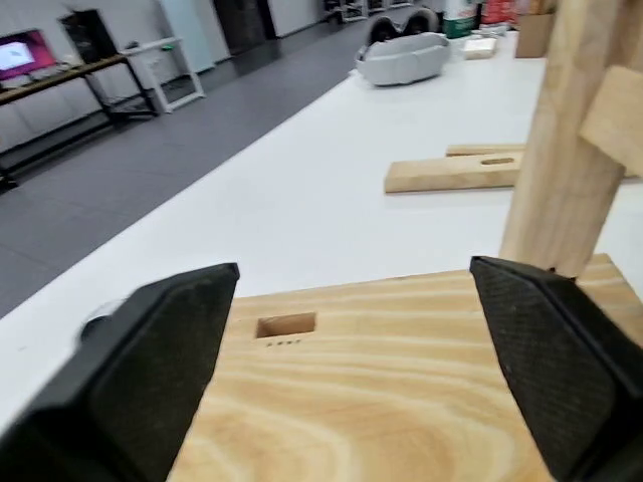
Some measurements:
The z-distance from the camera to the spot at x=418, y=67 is 58 cm.
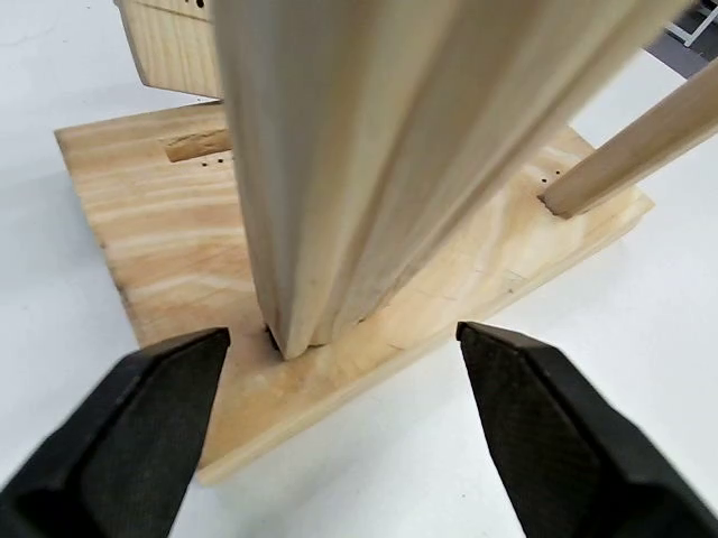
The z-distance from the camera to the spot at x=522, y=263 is 16 cm.
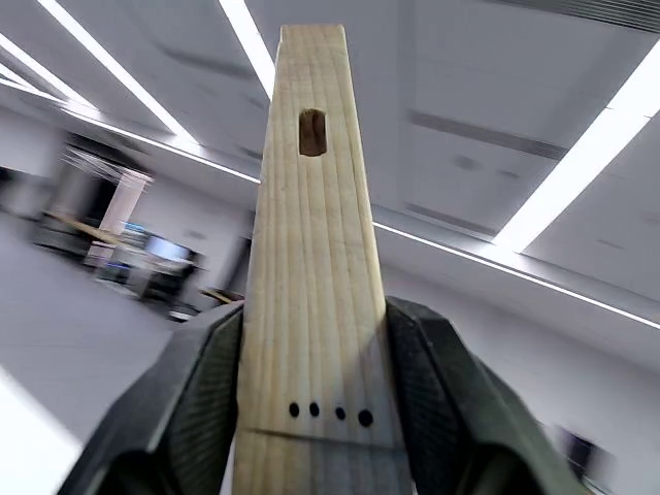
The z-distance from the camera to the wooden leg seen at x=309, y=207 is 10 cm.
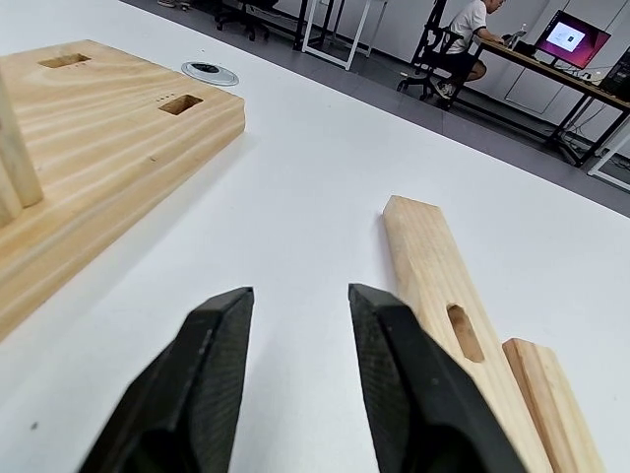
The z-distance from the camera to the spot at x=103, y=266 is 13 cm.
